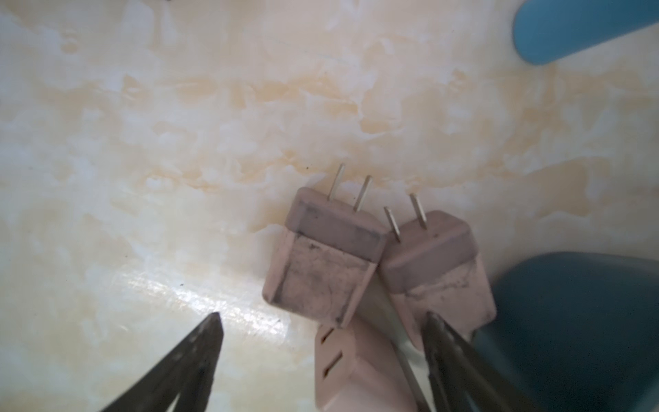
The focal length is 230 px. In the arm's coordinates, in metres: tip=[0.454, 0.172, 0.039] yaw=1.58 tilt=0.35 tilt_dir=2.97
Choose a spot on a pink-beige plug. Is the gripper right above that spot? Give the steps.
Pink-beige plug: at (431, 271)
Going straight down, the gripper lands at: (325, 333)
Gap right in the picture ≈ 0.042 m
Gap up in the picture ≈ 0.025 m
Picture right, in the arm's axes = (cos(yaw), sin(yaw)) = (cos(1.58), sin(1.58)) = (-0.009, 1.000)
Picture up, in the arm's axes = (-sin(yaw), cos(yaw)) = (-1.000, -0.009)
Move = gap right × picture right + gap up × picture up = 0.042 × (-0.009, 1.000) + 0.025 × (-1.000, -0.009) = (-0.025, 0.042) m
Goal = tip + move = (0.454, 0.172) + (-0.025, 0.042) = (0.429, 0.214) m
Length of the move = √((-0.025)² + 0.042²) = 0.049 m
Lined up (within 0.02 m)? 0.049 ≥ 0.02, so no
